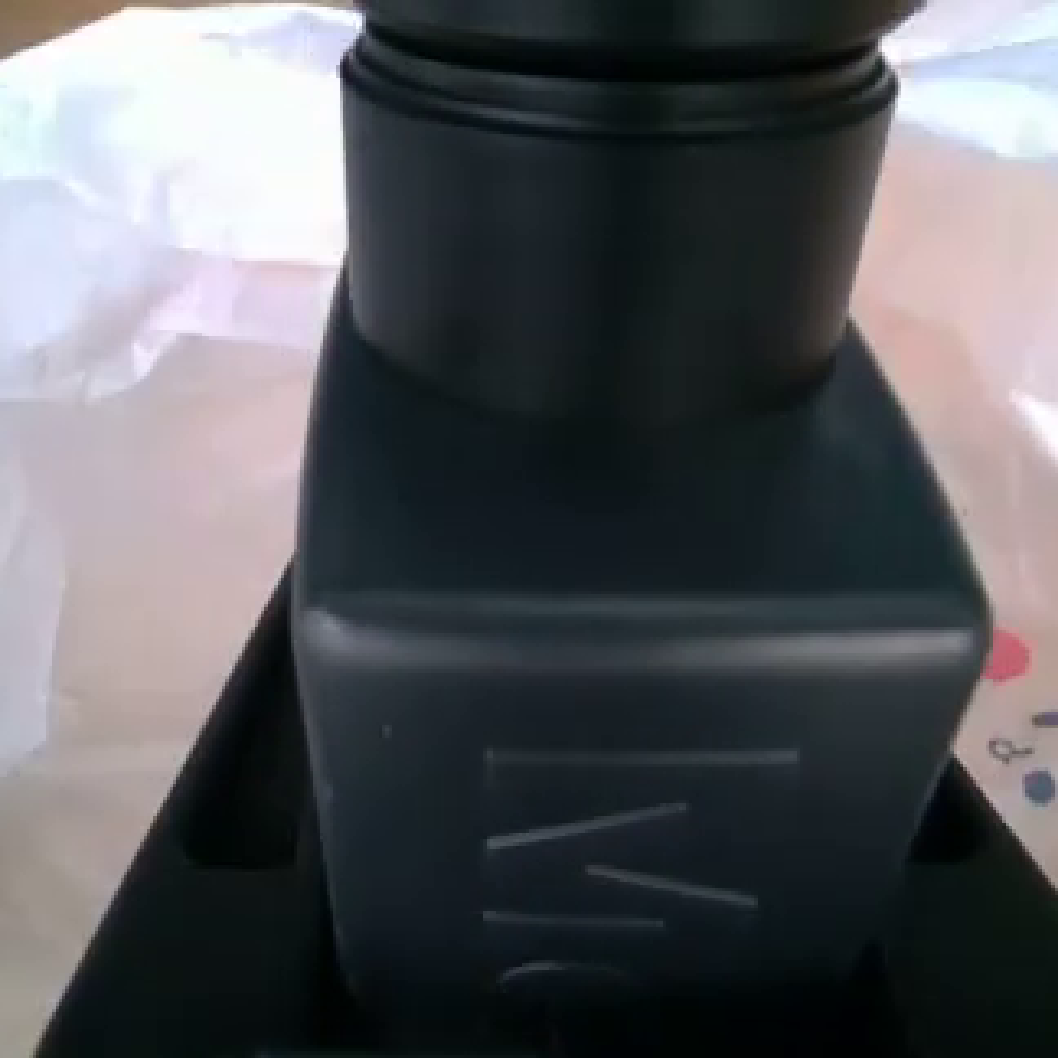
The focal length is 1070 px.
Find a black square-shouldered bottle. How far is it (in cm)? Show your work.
Location: (641, 599)
Edge pixels: (302, 515), (951, 515)
Size in the image = 951 − 302 = 649 px
Real size ≈ 3.7 cm
Distance = focal length × real size / size in the image = 1070 × 3.7 / 649 = 6.1 cm
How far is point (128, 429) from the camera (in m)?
0.196
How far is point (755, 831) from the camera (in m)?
0.063
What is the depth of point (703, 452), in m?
0.064
